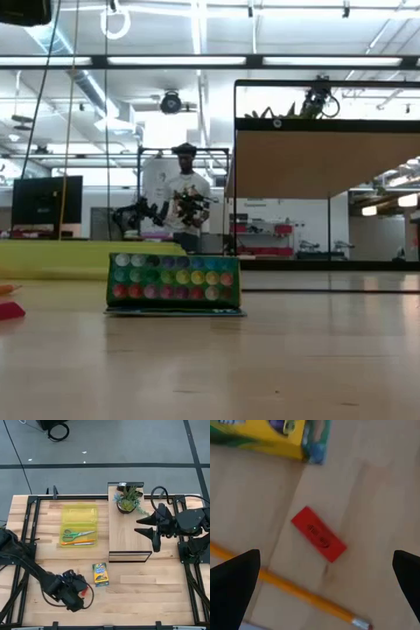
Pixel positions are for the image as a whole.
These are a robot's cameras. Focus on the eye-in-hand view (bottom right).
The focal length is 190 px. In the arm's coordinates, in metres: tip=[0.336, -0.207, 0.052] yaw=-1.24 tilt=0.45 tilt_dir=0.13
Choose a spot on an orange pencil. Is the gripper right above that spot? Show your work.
Orange pencil: pixel (270, 579)
Spot straight below the gripper: (319, 554)
Gap right in the picture ~ -0.040 m
Gap up in the picture ~ -0.020 m
Picture right, in the arm's axes = (cos(yaw), sin(yaw)) = (cos(-1.24), sin(-1.24)) = (0.325, -0.946)
Picture up, in the arm's axes = (-sin(yaw), cos(yaw)) = (0.946, 0.325)
Move = gap right * picture right + gap up * picture up = -0.040 * (0.325, -0.946) + (-0.020) * (0.946, 0.325) = (-0.032, 0.031) m
Target = tip + move = (0.336, -0.207) + (-0.032, 0.031) = (0.304, -0.176) m
Distance to move = sqrt((-0.032)**2 + 0.031**2) = 0.045 m
Lined up (within 0.02 m)? 0.045 >= 0.02, so no
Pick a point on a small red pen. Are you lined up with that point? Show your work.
Small red pen: pixel (318, 542)
Spot straight below the gripper: (319, 554)
Gap right in the picture ~ -0.001 m
Gap up in the picture ~ 0.011 m
Picture right, in the arm's axes = (cos(yaw), sin(yaw)) = (cos(-1.24), sin(-1.24)) = (0.325, -0.946)
Picture up, in the arm's axes = (-sin(yaw), cos(yaw)) = (0.946, 0.325)
Move = gap right * picture right + gap up * picture up = -0.001 * (0.325, -0.946) + 0.011 * (0.946, 0.325) = (0.010, 0.005) m
Target = tip + move = (0.336, -0.207) + (0.010, 0.005) = (0.346, -0.202) m
Distance to move = sqrt(0.010**2 + 0.005**2) = 0.011 m
Lined up (within 0.02 m)? 0.011 < 0.02, so yes
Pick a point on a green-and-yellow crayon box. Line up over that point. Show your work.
Green-and-yellow crayon box: pixel (250, 433)
Spot straight below the gripper: (319, 554)
Gap right in the picture ~ -0.053 m
Gap up in the picture ~ 0.089 m
Picture right, in the arm's axes = (cos(yaw), sin(yaw)) = (cos(-1.24), sin(-1.24)) = (0.325, -0.946)
Picture up, in the arm's axes = (-sin(yaw), cos(yaw)) = (0.946, 0.325)
Move = gap right * picture right + gap up * picture up = -0.053 * (0.325, -0.946) + 0.089 * (0.946, 0.325) = (0.067, 0.079) m
Target = tip + move = (0.336, -0.207) + (0.067, 0.079) = (0.403, -0.128) m
Distance to move = sqrt(0.067**2 + 0.079**2) = 0.104 m
Already lined up (within 0.02 m)? 0.104 >= 0.02, so no
